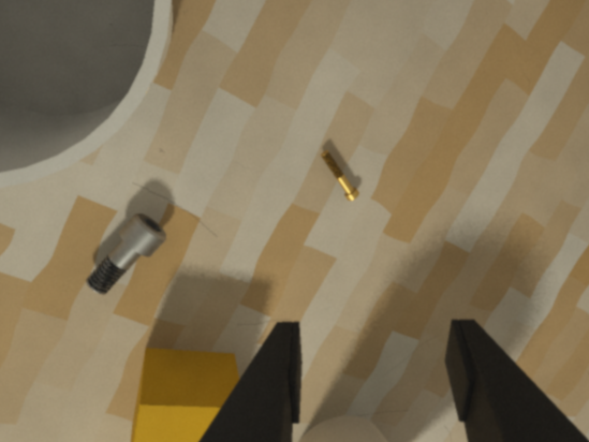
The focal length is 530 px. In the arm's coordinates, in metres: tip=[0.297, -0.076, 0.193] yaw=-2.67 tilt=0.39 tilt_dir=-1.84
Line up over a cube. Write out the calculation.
Cube: at (174, 411)
Where the gripper would land: (284, 207)
Error right in the image ≈ -0.052 m
Error up in the image ≈ -0.063 m
Image right, in the arm's axes = (cos(yaw), sin(yaw)) = (cos(-2.67), sin(-2.67)) = (-0.891, -0.454)
Image up, in the arm's axes = (-sin(yaw), cos(yaw)) = (0.454, -0.891)
Move = error right * image right + error up * image up = -0.052 * (-0.891, -0.454) + (-0.063) * (0.454, -0.891) = (0.018, 0.080) m
Goal = tip + move = (0.297, -0.076) + (0.018, 0.080) = (0.315, 0.004) m
Length of the move = sqrt(0.018^2 + 0.080^2) = 0.082 m
Already lined up (within 0.02 m)? 0.082 >= 0.02, so no
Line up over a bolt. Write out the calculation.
Bolt: at (340, 176)
Where the gripper would land: (284, 207)
Error right in the image ≈ 0.024 m
Error up in the image ≈ 0.012 m
Image right, in the arm's axes = (cos(yaw), sin(yaw)) = (cos(-2.67), sin(-2.67)) = (-0.891, -0.454)
Image up, in the arm's axes = (-sin(yaw), cos(yaw)) = (0.454, -0.891)
Move = error right * image right + error up * image up = 0.024 * (-0.891, -0.454) + 0.012 * (0.454, -0.891) = (-0.016, -0.022) m
Goal = tip + move = (0.297, -0.076) + (-0.016, -0.022) = (0.281, -0.098) m
Length of the move = sqrt((-0.016)^2 + (-0.022)^2) = 0.027 m
Already lined up (within 0.02 m)? 0.027 >= 0.02, so no
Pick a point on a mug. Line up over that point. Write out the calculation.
Mug: at (43, 40)
Where the gripper would land: (284, 207)
Error right in the image ≈ -0.082 m
Error up in the image ≈ 0.070 m
Image right, in the arm's axes = (cos(yaw), sin(yaw)) = (cos(-2.67), sin(-2.67)) = (-0.891, -0.454)
Image up, in the arm's axes = (-sin(yaw), cos(yaw)) = (0.454, -0.891)
Move = error right * image right + error up * image up = -0.082 * (-0.891, -0.454) + 0.070 * (0.454, -0.891) = (0.105, -0.025) m
Goal = tip + move = (0.297, -0.076) + (0.105, -0.025) = (0.402, -0.101) m
Length of the move = sqrt(0.105^2 + (-0.025)^2) = 0.108 m
Already lined up (within 0.02 m)? 0.108 >= 0.02, so no
